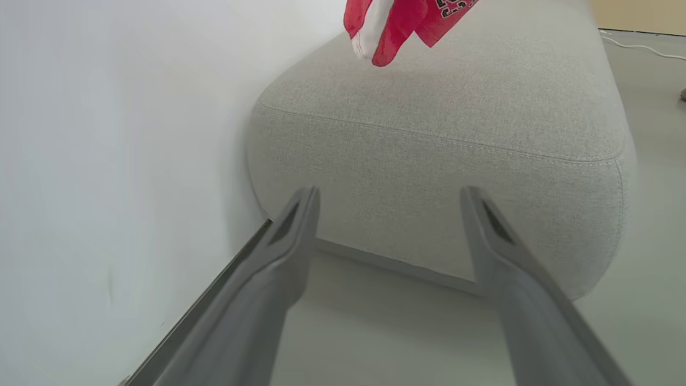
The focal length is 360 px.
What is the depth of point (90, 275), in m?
0.400
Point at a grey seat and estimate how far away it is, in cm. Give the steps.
Position in the image: (478, 98)
Endpoints: (251, 114), (633, 144)
Size in pixels = sqrt((633 - 251)^2 + (144 - 114)^2) = 383 px
True size: about 52.3 cm
Depth = focal length * true size / size in pixels = 360 * 52.3 / 383 = 49.2 cm
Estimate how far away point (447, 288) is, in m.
0.625
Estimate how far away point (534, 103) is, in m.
0.443
